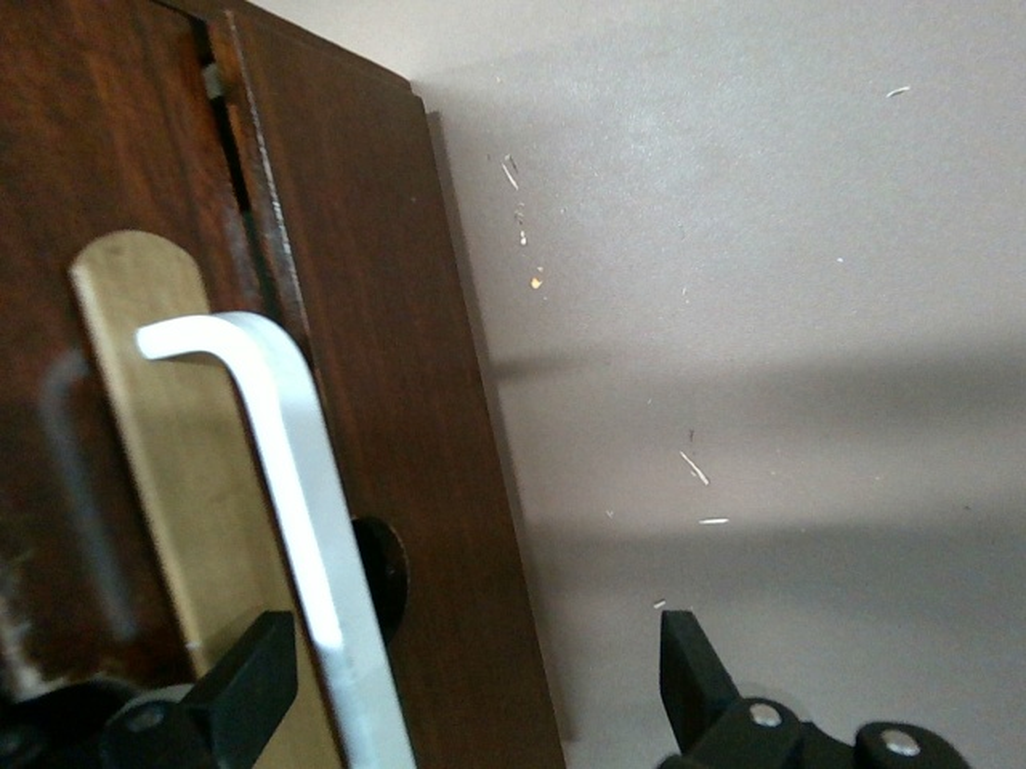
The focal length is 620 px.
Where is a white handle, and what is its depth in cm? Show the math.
Position in the image: (262, 356)
Opposite edges: (202, 315), (398, 704)
Apparent span = sqrt((398 - 202)^2 + (704 - 315)^2) = 436 px
True span: about 9.4 cm
Distance = focal length * true span / apparent span = 620 * 9.4 / 436 = 13.4 cm
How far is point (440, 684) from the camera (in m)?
0.203
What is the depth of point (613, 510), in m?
0.272
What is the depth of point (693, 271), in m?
0.239
